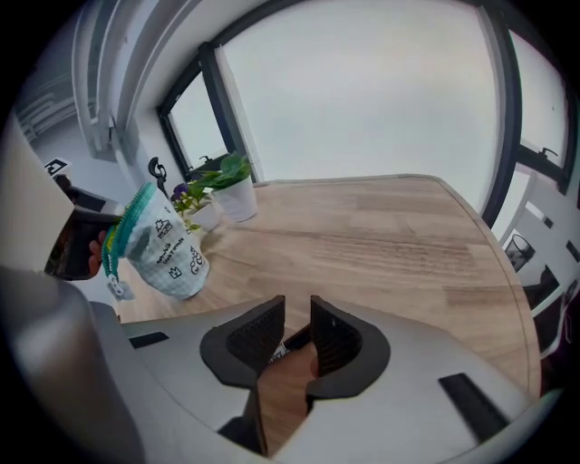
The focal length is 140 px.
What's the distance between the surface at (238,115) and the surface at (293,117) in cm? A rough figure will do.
41
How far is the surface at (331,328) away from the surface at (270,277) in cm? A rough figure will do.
12
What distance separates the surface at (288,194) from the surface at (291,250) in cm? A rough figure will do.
24
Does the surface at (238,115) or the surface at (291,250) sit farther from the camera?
surface at (238,115)
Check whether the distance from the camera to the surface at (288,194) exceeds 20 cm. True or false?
True
